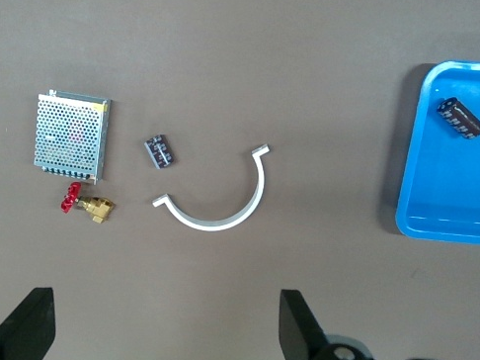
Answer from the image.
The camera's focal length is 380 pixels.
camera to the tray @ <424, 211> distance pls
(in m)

0.600

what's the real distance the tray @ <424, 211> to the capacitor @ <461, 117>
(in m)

0.154

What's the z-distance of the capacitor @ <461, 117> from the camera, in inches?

21.2

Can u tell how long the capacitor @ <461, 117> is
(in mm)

69

